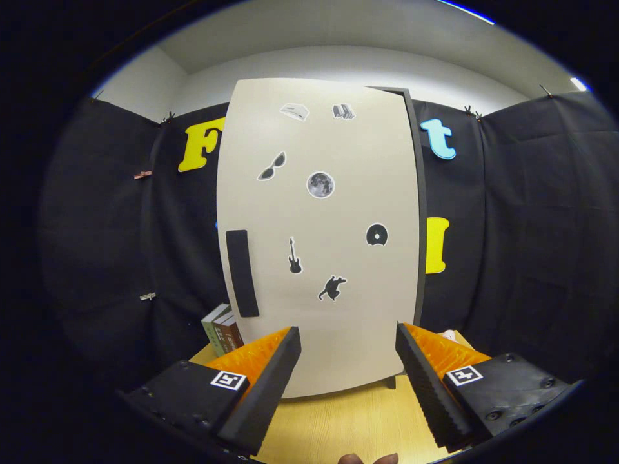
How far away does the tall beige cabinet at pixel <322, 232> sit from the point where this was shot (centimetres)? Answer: 30.8 cm
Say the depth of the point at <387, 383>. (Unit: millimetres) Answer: 459 mm
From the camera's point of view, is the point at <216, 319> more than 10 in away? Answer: Yes
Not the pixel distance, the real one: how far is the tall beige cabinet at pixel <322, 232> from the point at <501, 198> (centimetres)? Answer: 105.9 cm
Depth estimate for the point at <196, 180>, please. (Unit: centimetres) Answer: 85.8 cm
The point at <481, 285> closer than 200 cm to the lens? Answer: Yes
